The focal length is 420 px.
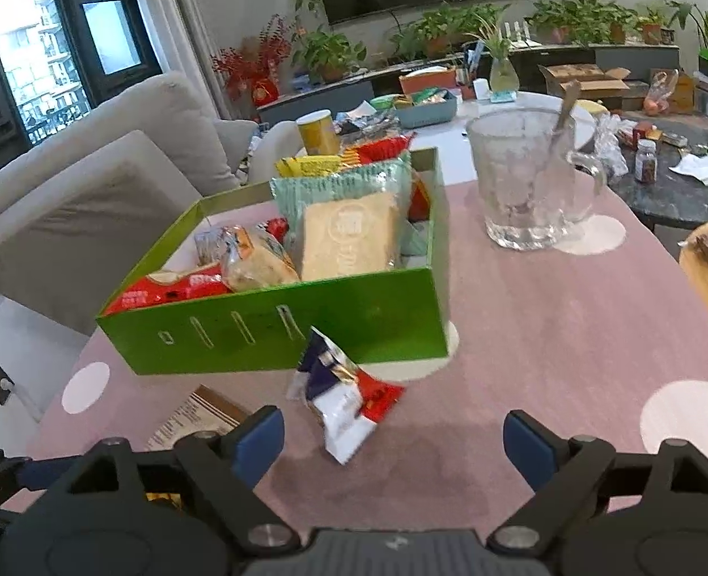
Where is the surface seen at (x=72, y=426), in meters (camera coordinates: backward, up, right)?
(-0.312, -0.121, -0.265)

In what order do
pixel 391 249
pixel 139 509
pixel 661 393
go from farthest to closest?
pixel 391 249 → pixel 661 393 → pixel 139 509

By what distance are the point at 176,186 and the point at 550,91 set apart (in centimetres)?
205.5

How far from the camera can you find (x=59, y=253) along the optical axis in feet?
2.011

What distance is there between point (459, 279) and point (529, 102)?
0.930 metres

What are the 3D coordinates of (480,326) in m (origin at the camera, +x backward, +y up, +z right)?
(-0.268, -0.025, 0.083)

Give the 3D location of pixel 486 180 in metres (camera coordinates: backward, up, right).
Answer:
(-0.303, 0.083, 0.100)

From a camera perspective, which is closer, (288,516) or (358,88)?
(288,516)

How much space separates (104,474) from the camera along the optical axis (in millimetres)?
72

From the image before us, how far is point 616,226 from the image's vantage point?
0.305m

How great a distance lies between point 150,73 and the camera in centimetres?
194.8

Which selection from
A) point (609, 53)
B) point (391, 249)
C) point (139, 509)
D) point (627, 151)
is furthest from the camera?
point (609, 53)

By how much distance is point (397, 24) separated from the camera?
6.960ft

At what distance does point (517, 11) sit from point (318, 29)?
46.18 inches

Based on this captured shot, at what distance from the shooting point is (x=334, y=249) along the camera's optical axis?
0.977 ft

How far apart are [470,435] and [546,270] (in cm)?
15.0

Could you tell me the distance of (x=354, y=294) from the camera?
0.235 metres

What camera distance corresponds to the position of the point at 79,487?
0.212 ft

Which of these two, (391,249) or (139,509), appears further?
(391,249)

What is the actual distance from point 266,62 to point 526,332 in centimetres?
245.0

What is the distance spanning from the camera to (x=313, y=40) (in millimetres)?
2080

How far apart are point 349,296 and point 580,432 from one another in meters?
0.146

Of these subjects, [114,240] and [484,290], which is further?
[114,240]
